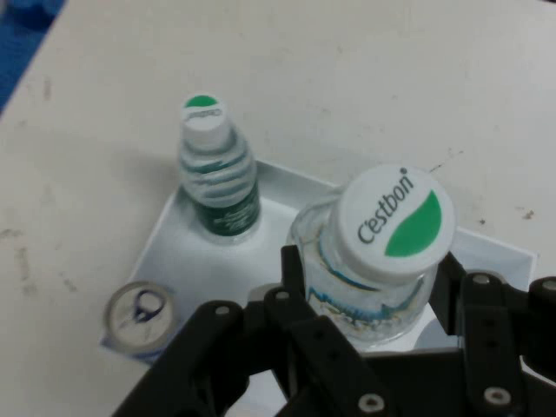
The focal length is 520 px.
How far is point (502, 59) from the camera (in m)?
0.595
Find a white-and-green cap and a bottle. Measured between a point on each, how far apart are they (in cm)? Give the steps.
White-and-green cap: at (393, 219), depth ≈ 14.4 cm
Bottle: at (217, 162), depth ≈ 37.3 cm
Gap across the image ≈ 8.3 cm
Depth gap = 37.3 - 14.4 = 22.9 cm
Total distance = √(gap across the image² + depth gap²) = √(8.3² + 22.9²) = 24.4 cm
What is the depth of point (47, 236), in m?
0.509
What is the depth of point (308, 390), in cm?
10.4
